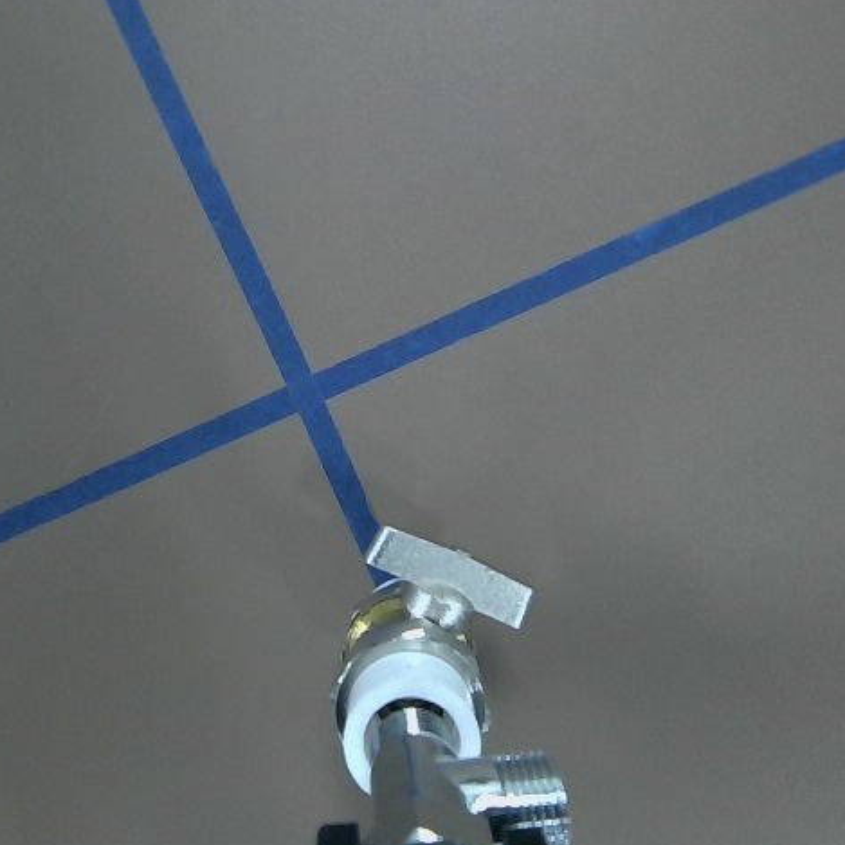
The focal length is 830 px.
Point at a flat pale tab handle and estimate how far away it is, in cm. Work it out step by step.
Position in the image: (453, 581)
Endpoints: (376, 543), (529, 606)
Size in the image = √((529 − 376)² + (606 − 543)²) = 165 px
True size ≈ 4.7 cm
Depth = focal length × true size / size in the image = 830 × 4.7 / 165 = 23.6 cm
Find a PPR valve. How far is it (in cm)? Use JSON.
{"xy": [408, 674], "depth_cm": 20.3}
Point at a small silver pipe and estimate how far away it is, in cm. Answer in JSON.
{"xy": [429, 786], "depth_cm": 16.0}
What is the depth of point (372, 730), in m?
0.200
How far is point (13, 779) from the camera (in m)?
0.304
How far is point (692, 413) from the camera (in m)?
0.279
